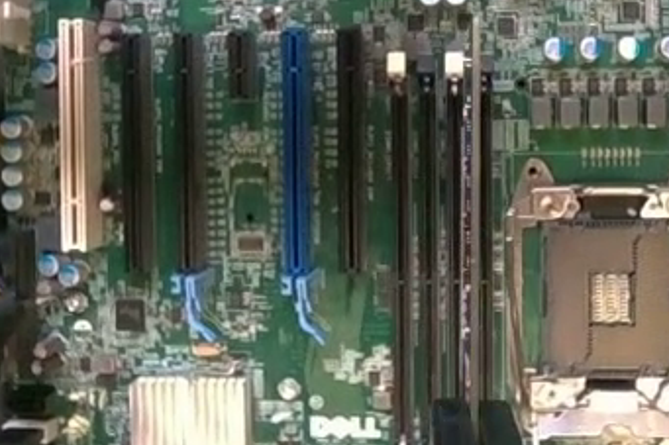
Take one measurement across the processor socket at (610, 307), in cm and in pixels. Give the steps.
True span ~ 7.6 cm
Edge pixels: (610, 185), (610, 387)
Apparent span = 387 - 185 = 202 px
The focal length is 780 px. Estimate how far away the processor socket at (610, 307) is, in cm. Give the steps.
Depth = focal length * true span / apparent span = 780 * 7.6 / 202 = 29.3 cm
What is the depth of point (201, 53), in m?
0.290
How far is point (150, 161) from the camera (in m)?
0.293
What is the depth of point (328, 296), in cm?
29.4
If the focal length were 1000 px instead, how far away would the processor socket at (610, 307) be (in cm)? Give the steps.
Depth = focal length * true span / apparent span = 1000 * 7.6 / 202 = 37.6 cm
